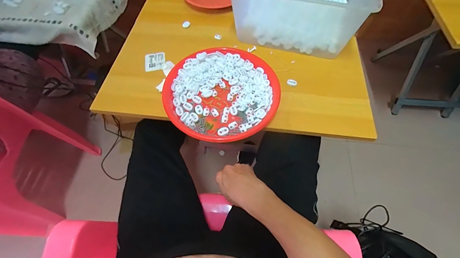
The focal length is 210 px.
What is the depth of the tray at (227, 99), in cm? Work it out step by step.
Endpoints: (161, 94), (281, 94)
Actual size ≈ 25.7 cm
Apparent size = 281 − 161 = 120 px
Distance from the camera = focal length × actual size / apparent size = 210 × 25.7 / 120 = 45.0 cm
